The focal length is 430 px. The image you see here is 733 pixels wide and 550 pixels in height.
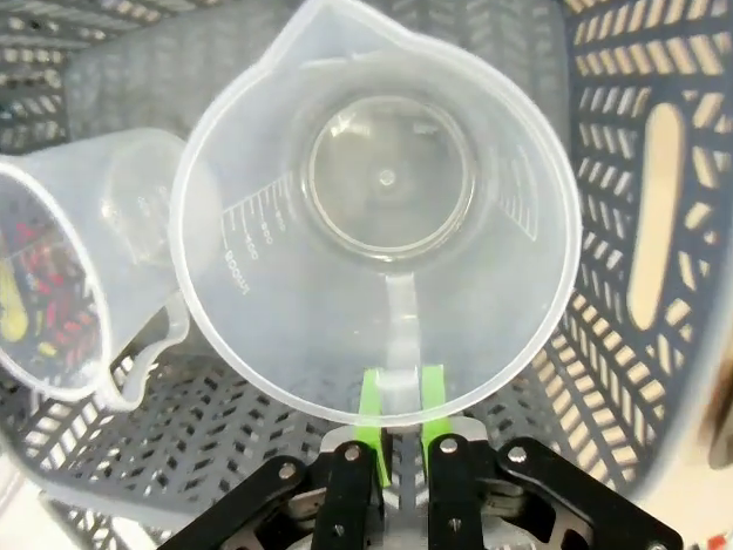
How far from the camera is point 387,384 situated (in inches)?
4.96

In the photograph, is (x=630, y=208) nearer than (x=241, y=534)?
No

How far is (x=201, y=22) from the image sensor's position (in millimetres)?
178

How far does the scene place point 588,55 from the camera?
0.514 feet

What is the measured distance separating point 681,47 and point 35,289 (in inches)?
10.78

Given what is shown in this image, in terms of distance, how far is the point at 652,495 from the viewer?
12.6cm

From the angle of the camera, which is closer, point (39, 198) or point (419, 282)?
point (39, 198)

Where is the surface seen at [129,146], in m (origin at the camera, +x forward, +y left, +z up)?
(0.155, 0.100, 0.055)

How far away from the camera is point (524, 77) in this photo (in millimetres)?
180

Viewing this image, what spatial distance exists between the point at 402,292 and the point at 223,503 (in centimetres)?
11.7

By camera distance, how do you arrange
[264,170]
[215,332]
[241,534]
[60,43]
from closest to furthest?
[241,534] → [215,332] → [264,170] → [60,43]

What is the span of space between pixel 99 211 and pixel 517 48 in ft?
0.622

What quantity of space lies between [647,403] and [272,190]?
16.4cm

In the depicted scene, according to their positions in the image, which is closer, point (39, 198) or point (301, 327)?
point (39, 198)

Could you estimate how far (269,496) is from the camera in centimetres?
9.0

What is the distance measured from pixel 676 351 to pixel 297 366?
126 mm

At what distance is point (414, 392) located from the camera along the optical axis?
0.121 m

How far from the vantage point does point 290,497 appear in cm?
9.0

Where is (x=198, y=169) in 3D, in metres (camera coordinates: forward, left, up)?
(0.094, 0.040, 0.025)

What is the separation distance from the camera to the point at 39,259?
6.39 inches

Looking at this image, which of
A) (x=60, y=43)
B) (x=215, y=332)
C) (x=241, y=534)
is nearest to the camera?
(x=241, y=534)

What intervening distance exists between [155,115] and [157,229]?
88 millimetres

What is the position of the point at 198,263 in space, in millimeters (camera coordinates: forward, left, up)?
(102, 42, 3)
